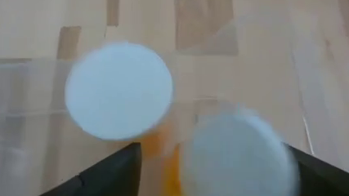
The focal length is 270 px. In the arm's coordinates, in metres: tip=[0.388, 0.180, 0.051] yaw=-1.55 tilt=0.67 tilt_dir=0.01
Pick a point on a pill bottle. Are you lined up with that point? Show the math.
Pill bottle: at (234, 174)
Going straight down, the gripper lands at: (207, 152)
Error right in the picture ≈ 0.008 m
Error up in the picture ≈ -0.010 m
Picture right, in the arm's axes = (cos(yaw), sin(yaw)) = (cos(-1.55), sin(-1.55)) = (0.021, -1.000)
Picture up, in the arm's axes = (-sin(yaw), cos(yaw)) = (1.000, 0.021)
Move = error right · picture right + error up · picture up = 0.008 · (0.021, -1.000) + (-0.010) · (1.000, 0.021) = (-0.010, -0.008) m
Goal = tip + move = (0.388, 0.180) + (-0.010, -0.008) = (0.378, 0.172) m
Distance to move = √((-0.010)² + (-0.008)²) = 0.013 m
Lined up (within 0.02 m)? 0.013 < 0.02, so yes
